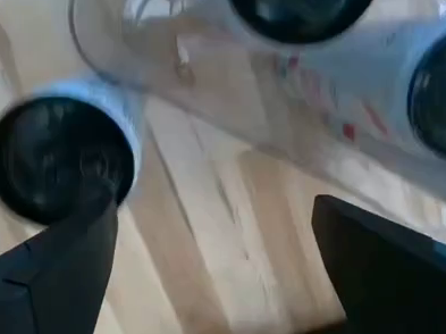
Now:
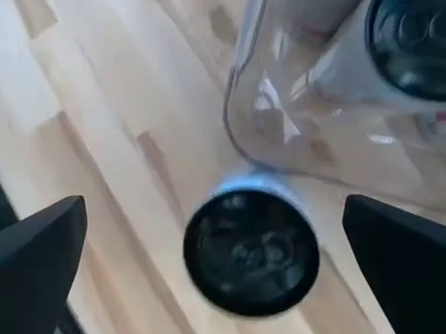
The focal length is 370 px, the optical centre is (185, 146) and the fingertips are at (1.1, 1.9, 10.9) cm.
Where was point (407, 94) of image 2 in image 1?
[252, 28]
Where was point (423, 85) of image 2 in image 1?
[277, 22]
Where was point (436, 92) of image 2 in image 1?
[286, 32]
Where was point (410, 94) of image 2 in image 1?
[254, 28]
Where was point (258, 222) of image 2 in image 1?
[77, 135]
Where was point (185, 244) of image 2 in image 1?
out of view
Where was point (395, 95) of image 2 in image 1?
[238, 26]
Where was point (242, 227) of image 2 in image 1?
[56, 140]
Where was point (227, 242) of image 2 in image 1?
[39, 152]
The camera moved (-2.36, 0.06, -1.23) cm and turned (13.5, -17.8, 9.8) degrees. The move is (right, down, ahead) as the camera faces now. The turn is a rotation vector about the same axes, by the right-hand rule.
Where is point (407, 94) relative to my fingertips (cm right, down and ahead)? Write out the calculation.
Match in image 1: (252, 28)
Lens distortion: small
Corrected for the turn = (252, 28) rotated by (-13.5, 17.8, -9.8) degrees = (359, 92)
Disparity in x = 359 − 407 = -48 px
Pixels from centre = 359 − 185 = 174 px
Depth = (focal length × move right − pixels from centre × move ahead) ÷ disparity = (370 × (-2.36) − 174 × (-1.23)) ÷ (-48) = (-873.2 − (-214.02)) ÷ (-48) = -659.18 ÷ (-48) = 13.7 cm
Right of the camera = (x − centre x) × depth ÷ focal length = (407 − 185) × 13.7 ÷ 370 = 8.2 cm
Down from the camera = (y − centre y) × depth ÷ focal length = (94 − 146) × 13.7 ÷ 370 = -1.9 cm
From the fingertips = (right, down, depth) − fingertips = (8.2, -1.9, 13.7) − (1.1, 1.9, 10.9) = (7.1, -3.8, 2.8) cm
Would the fingertips close on that exact spot? no
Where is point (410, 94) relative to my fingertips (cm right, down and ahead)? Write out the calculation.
Match in image 1: (254, 28)
Lens distortion: small
Corrected for the turn = (254, 28) rotated by (-13.5, 17.8, -9.8) degrees = (361, 91)
Disparity in x = 361 − 410 = -49 px
Pixels from centre = 361 − 185 = 176 px
Depth = (focal length × move right − pixels from centre × move ahead) ÷ disparity = (370 × (-2.36) − 176 × (-1.23)) ÷ (-49) = (-873.2 − (-216.48)) ÷ (-49) = -656.72 ÷ (-49) = 13.4 cm
Right of the camera = (x − centre x) × depth ÷ focal length = (410 − 185) × 13.4 ÷ 370 = 8.1 cm
Down from the camera = (y − centre y) × depth ÷ focal length = (94 − 146) × 13.4 ÷ 370 = -1.9 cm
From the fingertips = (right, down, depth) − fingertips = (8.1, -1.9, 13.4) − (1.1, 1.9, 10.9) = (7.0, -3.8, 2.5) cm
Would the fingertips close on that exact spot? no
